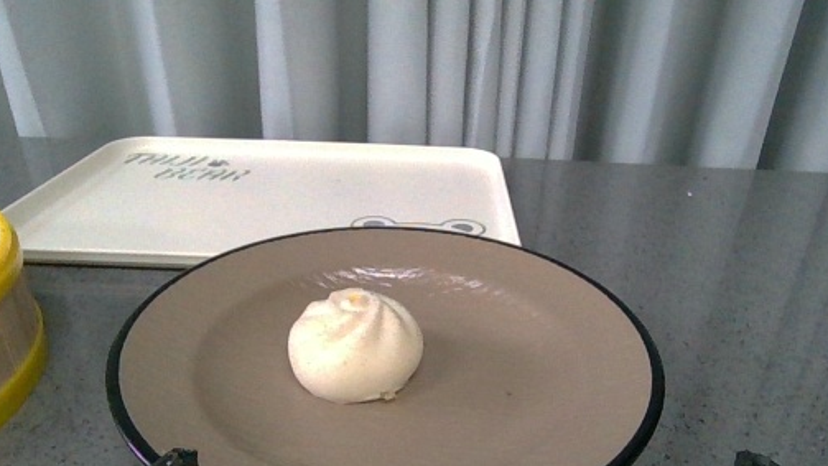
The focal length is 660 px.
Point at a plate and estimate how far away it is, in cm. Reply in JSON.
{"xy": [532, 400], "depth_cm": 27.6}
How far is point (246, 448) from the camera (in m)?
0.25
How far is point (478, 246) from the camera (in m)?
0.35
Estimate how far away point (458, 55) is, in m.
0.62
